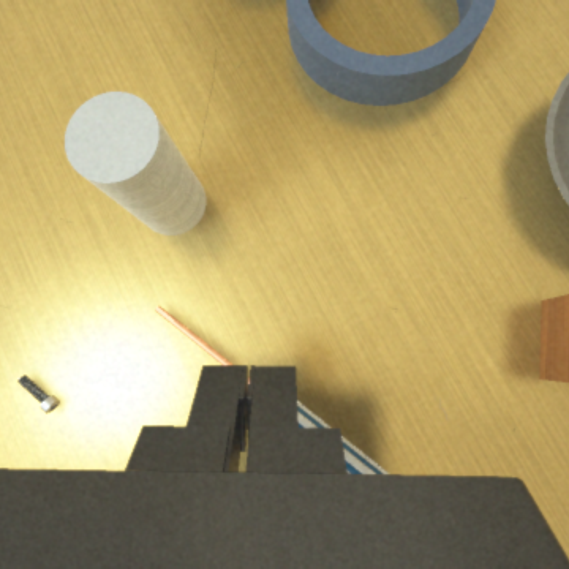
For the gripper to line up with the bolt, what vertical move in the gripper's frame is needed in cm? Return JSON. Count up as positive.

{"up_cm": -3.3}

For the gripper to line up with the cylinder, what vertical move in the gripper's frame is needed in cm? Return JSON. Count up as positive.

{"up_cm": 7.2}

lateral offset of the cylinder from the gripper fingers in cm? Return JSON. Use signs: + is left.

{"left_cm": 3.9}

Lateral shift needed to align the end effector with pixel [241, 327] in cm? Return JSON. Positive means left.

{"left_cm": 0.8}

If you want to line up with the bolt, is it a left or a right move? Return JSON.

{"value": "left"}

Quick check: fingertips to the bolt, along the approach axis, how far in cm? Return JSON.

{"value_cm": 3.7}

